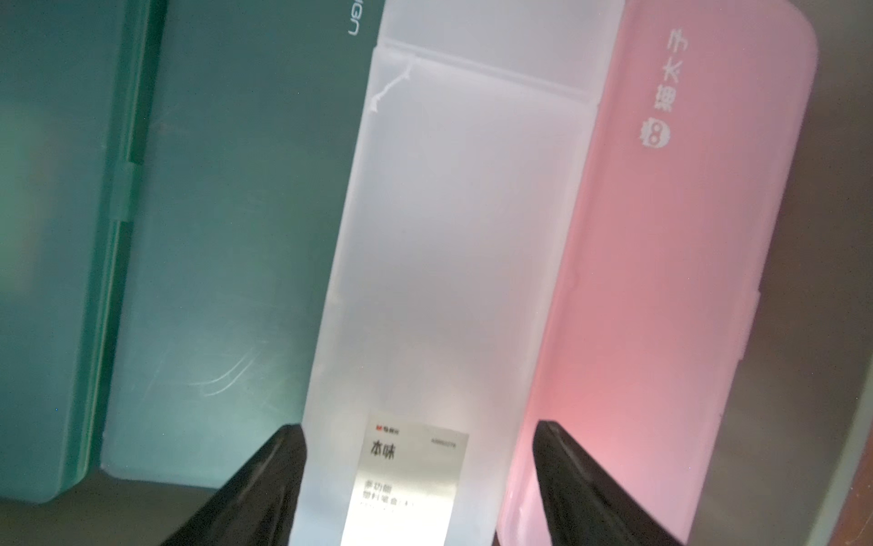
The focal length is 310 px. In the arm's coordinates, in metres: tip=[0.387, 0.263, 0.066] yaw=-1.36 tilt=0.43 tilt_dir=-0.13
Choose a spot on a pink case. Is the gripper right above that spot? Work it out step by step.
Pink case: at (714, 65)
Spot straight below the gripper: (423, 430)
Offset right in the image ≈ 0.105 m
Offset up in the image ≈ 0.120 m
Image right, in the arm's axes = (cos(yaw), sin(yaw)) = (cos(-1.36), sin(-1.36)) = (0.209, -0.978)
Image up, in the arm's axes = (-sin(yaw), cos(yaw)) = (0.978, 0.209)
Move = offset right × image right + offset up × image up = 0.105 × (0.209, -0.978) + 0.120 × (0.978, 0.209) = (0.139, -0.078) m
New position = tip + move = (0.387, 0.263) + (0.139, -0.078) = (0.526, 0.185) m
Length of the move = √(0.139² + (-0.078)²) = 0.159 m
Lined up (within 0.02 m)? 0.159 ≥ 0.02, so no
